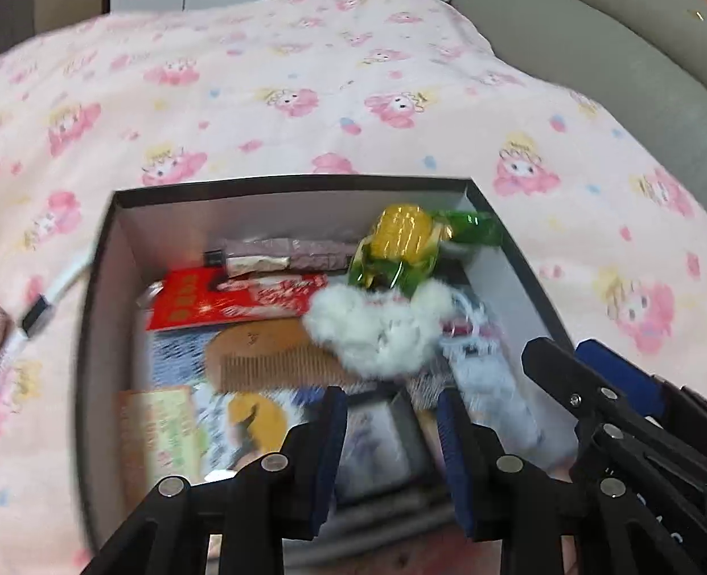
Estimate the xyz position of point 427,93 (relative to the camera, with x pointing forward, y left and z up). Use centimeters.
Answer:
(41.4, -9.4, 26.4)

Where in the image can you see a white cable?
[65,280]

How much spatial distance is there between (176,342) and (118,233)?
91 mm

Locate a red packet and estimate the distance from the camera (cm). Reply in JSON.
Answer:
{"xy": [221, 302], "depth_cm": 24.1}

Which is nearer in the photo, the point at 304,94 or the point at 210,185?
the point at 210,185

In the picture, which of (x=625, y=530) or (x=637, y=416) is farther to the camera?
(x=637, y=416)

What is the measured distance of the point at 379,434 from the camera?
20.6 centimetres

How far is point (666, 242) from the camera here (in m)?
0.265

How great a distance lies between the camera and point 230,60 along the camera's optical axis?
1.489ft

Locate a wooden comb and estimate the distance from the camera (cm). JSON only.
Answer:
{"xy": [272, 359], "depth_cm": 21.7}

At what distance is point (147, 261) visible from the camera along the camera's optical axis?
0.239 metres

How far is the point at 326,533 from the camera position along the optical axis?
162 mm

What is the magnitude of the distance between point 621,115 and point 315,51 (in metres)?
0.583

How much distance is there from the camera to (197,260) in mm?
257

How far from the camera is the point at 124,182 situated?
317mm

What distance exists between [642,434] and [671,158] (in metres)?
0.608

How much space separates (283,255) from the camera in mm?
265

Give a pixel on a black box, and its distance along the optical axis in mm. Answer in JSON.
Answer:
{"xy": [300, 183], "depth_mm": 239}

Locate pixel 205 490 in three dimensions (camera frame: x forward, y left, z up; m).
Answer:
(0.071, 0.039, -0.050)

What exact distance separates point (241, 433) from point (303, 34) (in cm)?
72.9

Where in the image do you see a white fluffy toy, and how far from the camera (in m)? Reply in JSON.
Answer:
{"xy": [380, 325], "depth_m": 0.202}
